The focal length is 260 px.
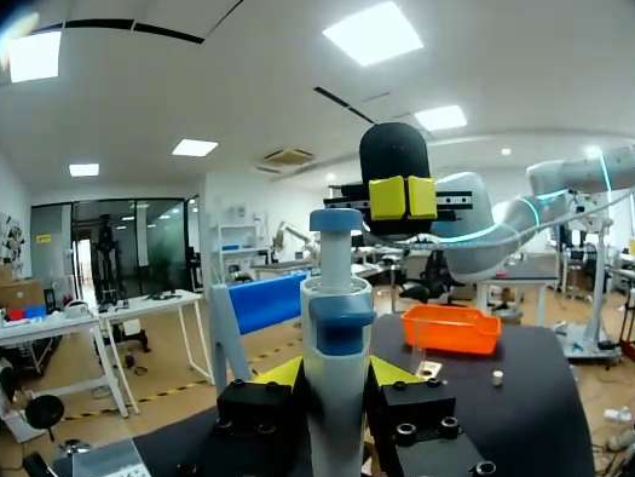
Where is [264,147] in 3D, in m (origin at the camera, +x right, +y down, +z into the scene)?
(-0.862, -1.476, 3.898)

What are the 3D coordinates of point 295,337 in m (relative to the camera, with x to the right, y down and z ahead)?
(-0.256, 1.109, 2.753)

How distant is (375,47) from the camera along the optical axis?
1.592 meters

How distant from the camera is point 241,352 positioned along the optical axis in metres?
0.302

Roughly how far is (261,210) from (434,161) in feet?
12.186

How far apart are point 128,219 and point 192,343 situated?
366.1 cm

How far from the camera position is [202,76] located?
73.55 inches

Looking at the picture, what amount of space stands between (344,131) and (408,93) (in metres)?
1.239

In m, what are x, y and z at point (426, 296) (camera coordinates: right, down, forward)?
(0.995, 0.516, 2.163)

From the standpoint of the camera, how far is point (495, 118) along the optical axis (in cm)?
254.7

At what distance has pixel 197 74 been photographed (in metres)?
1.812

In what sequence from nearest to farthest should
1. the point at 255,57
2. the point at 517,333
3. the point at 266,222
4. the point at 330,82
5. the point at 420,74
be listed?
the point at 517,333
the point at 255,57
the point at 420,74
the point at 330,82
the point at 266,222

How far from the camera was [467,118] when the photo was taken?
2.721m

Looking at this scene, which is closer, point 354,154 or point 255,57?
point 255,57

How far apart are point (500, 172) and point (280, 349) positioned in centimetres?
508.6

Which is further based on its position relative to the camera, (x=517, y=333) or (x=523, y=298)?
(x=523, y=298)

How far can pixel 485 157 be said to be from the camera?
3932 millimetres

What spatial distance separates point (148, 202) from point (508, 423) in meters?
6.257

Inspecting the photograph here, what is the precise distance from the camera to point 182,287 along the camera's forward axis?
17.358 feet

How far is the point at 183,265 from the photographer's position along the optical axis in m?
5.383

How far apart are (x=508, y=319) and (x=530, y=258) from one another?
288.3 cm

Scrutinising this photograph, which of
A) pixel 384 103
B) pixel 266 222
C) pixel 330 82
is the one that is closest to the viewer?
pixel 330 82

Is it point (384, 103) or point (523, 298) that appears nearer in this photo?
point (384, 103)
